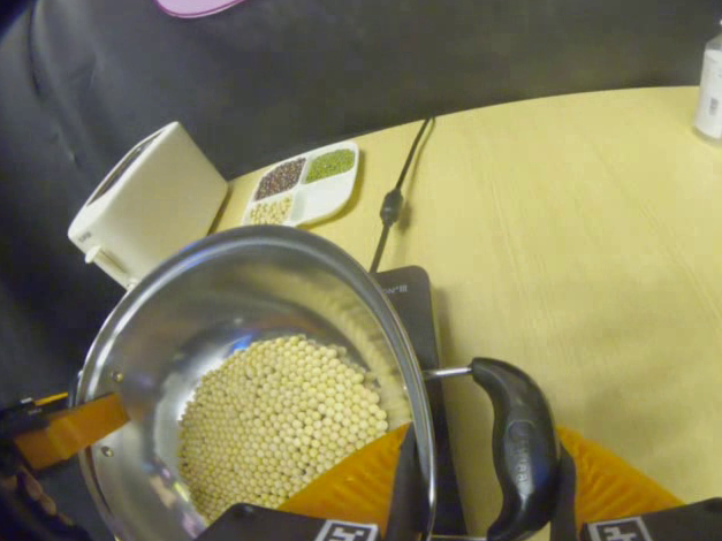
I need to know which is nearer the camera, the point at <562, 119> or the wooden table at <715, 310>.
The wooden table at <715, 310>, it seems.
I need to know which is nearer the camera, the cooktop at <416, 298> or the point at <517, 249>.
The cooktop at <416, 298>, it seems.
I need to know which is nearer the camera, the pot at <243, 298> or the point at <217, 113>.
The pot at <243, 298>, it seems.
I need to know which is nearer the camera, the point at <509, 291> or the point at <179, 212>.
The point at <509, 291>, it seems.
I need to know which is nearer the camera, the point at <323, 314> or the point at <660, 120>.
The point at <323, 314>, it seems.
Calculate the distance from the wooden table at <715, 310> to the pot at <243, 298>. I need it in centimetres. Round it.
About 35 cm.
Next, the distance between the point at <509, 291> and the cooktop at <416, 298>. I need it in centimetres. Round it.
It's about 9 cm.
